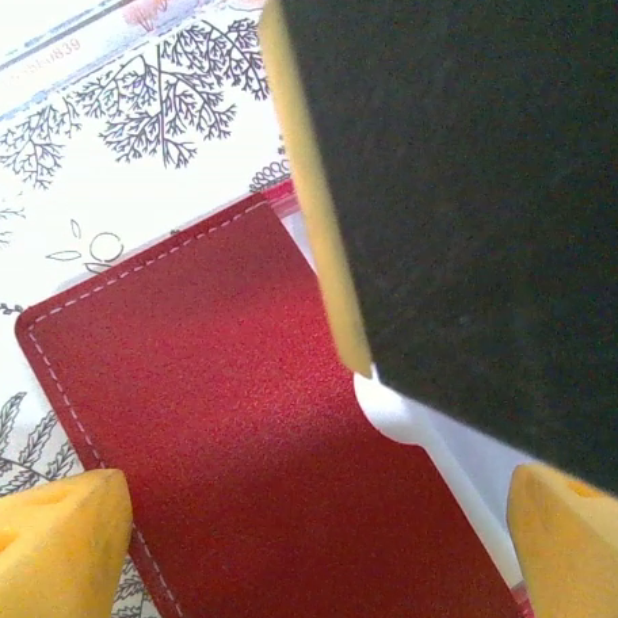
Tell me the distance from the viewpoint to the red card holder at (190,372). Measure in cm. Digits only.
10.6
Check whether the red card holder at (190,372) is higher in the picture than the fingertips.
yes
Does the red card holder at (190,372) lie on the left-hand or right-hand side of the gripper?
left
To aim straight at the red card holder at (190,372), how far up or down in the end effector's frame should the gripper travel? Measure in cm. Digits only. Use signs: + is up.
1.2
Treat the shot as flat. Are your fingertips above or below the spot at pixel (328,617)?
above
